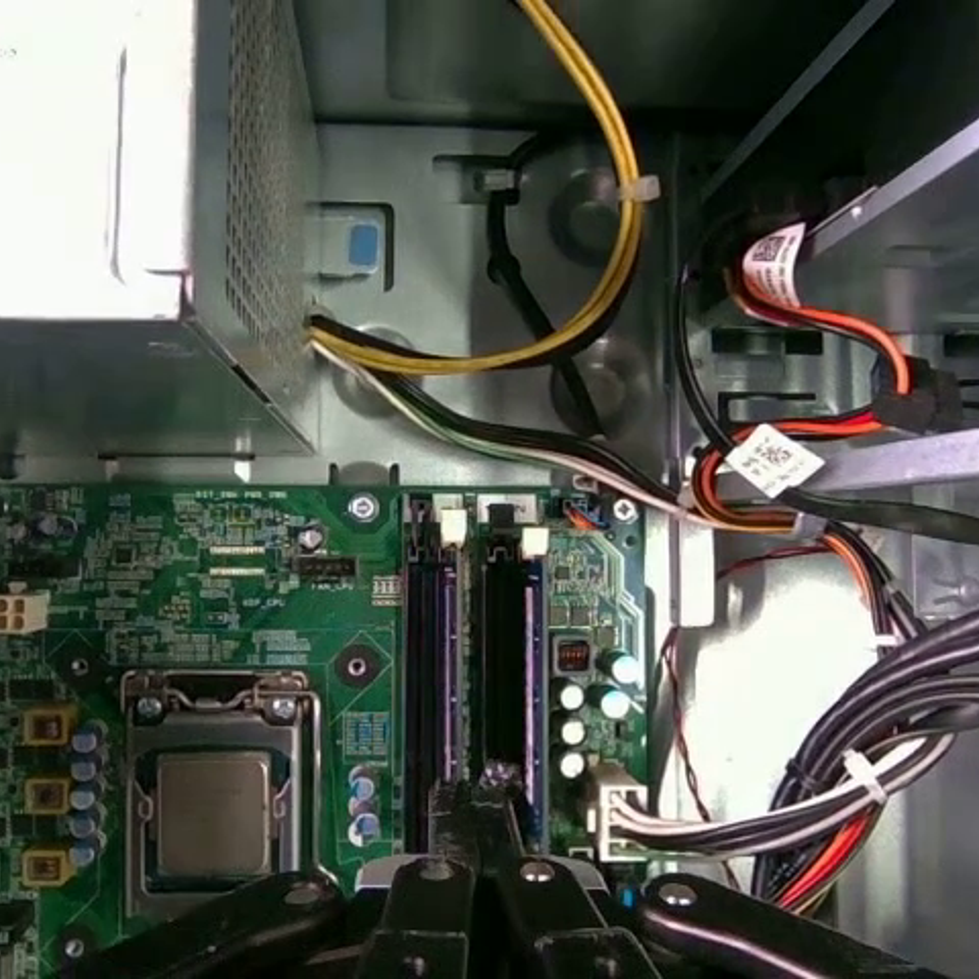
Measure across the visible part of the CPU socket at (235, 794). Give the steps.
Real size ≈ 5.1 cm
Edges: (127, 794), (319, 794)
Apparent size = 319 − 127 = 192 px
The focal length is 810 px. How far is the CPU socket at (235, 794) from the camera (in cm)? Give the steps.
Depth = focal length × real size ÷ apparent size = 810 × 5.1 ÷ 192 = 21.5 cm
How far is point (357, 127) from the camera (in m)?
0.239
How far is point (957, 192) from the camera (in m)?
0.139
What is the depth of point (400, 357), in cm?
20.2
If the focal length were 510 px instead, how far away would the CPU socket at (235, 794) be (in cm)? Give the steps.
Depth = focal length × real size ÷ apparent size = 510 × 5.1 ÷ 192 = 13.5 cm
